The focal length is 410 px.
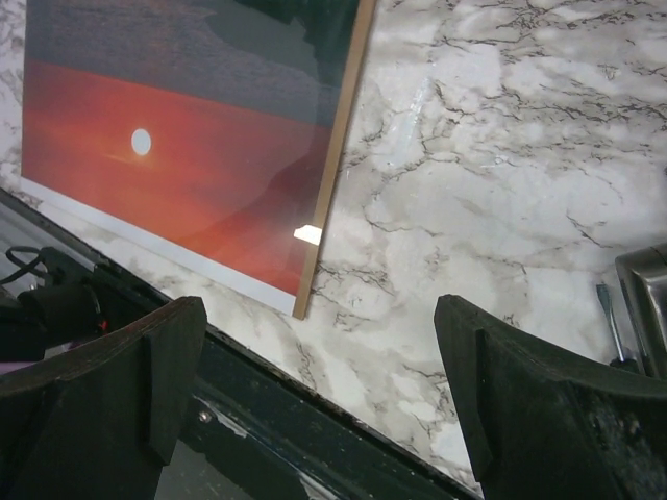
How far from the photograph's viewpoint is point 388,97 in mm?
272

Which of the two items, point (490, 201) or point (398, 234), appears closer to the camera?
point (490, 201)

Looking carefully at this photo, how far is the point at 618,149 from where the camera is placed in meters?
0.218

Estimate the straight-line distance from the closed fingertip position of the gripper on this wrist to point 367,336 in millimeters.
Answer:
164

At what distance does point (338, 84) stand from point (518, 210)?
14.7 centimetres

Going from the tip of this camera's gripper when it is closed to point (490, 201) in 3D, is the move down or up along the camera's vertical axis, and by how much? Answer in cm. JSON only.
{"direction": "up", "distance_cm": 5.1}

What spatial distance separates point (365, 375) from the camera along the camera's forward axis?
310mm

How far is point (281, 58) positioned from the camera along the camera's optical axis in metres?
0.301

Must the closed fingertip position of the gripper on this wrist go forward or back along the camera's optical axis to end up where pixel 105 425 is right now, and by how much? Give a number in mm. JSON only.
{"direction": "back", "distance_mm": 64}

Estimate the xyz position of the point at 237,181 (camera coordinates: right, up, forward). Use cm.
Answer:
(-8.2, 5.8, 33.6)

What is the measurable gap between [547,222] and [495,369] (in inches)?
6.76

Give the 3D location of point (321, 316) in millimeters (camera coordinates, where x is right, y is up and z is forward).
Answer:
(-12, -50, 321)

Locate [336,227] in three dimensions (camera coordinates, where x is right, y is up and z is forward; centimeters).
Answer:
(0.0, 1.8, 30.4)

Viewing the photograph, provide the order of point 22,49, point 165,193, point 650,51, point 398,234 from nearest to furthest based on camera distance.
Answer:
point 650,51 → point 398,234 → point 165,193 → point 22,49

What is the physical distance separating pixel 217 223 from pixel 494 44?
24.7 centimetres

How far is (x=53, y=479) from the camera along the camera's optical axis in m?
0.071

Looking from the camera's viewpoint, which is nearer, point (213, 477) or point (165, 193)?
point (165, 193)

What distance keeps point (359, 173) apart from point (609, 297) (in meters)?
0.172

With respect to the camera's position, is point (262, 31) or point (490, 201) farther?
point (262, 31)

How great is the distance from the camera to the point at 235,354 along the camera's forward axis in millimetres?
376

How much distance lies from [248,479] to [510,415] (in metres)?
0.361

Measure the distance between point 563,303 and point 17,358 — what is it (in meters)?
0.450

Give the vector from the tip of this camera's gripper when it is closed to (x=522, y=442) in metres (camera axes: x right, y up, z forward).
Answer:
(0.045, -0.020, -0.065)

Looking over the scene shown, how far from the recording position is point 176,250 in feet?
1.252

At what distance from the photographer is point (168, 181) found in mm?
373

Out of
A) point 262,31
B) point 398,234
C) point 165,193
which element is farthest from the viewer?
point 165,193

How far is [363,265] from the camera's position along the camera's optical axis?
29.8 centimetres
